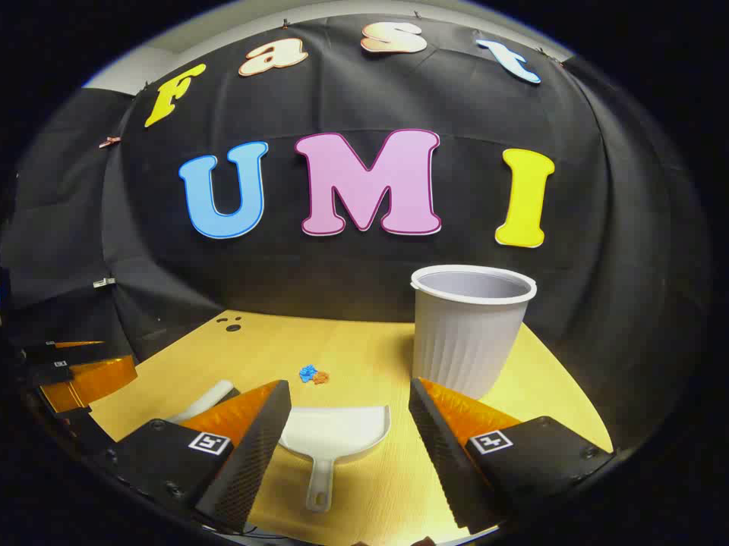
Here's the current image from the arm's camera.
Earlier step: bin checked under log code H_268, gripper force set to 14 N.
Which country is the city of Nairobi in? Kenya
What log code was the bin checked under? The bin was checked under log code H_268.
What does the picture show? A two-fingered gripper faces a wooden table with a pale dustpan, a grey bin and some small scraps, in front of a black curtain with colourful letters.
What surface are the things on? They are on a light wooden tabletop.
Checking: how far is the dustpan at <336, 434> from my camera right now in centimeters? 31.3 centimeters
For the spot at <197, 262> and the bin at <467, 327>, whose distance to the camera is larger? the spot at <197, 262>
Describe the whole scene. A fisheye view shows a light wooden table with a whitish dustpan between two black and orange gripper fingers, a ribbed grey bin to the right, and small blue and orange-brown scraps near the middle. Behind the table hangs black fabric with large colourful letters spelling "Fast UMI". A pale handle-like object is partly hidden behind the left finger.
